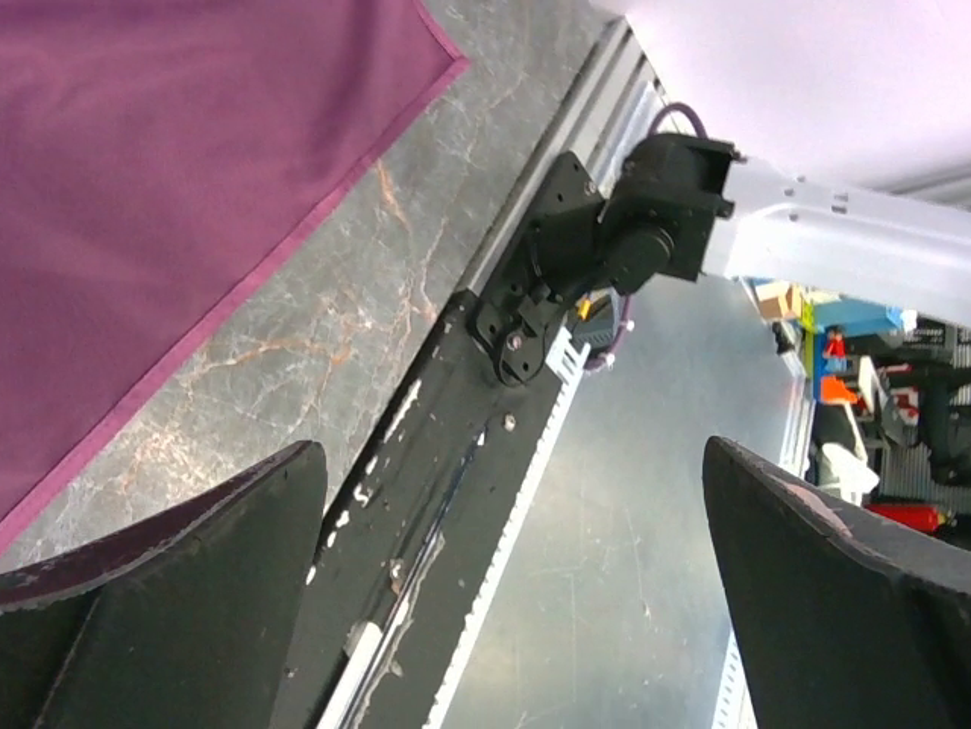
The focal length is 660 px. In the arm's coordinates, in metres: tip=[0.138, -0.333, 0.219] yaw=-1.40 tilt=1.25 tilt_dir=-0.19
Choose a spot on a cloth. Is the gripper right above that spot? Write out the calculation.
Cloth: pixel (122, 143)
Going straight down, the gripper lands at: (175, 479)
Offset right in the picture ≈ -0.039 m
Offset up in the picture ≈ 0.146 m
Picture right, in the arm's axes = (cos(yaw), sin(yaw)) = (cos(-1.40), sin(-1.40)) = (0.170, -0.985)
Picture up, in the arm's axes = (-sin(yaw), cos(yaw)) = (0.985, 0.170)
Move = offset right · picture right + offset up · picture up = -0.039 · (0.170, -0.985) + 0.146 · (0.985, 0.170) = (0.137, 0.063) m
New position = tip + move = (0.138, -0.333) + (0.137, 0.063) = (0.275, -0.270) m
Length of the move = √(0.137² + 0.063²) = 0.151 m
Lined up (within 0.02 m)? 0.151 ≥ 0.02, so no
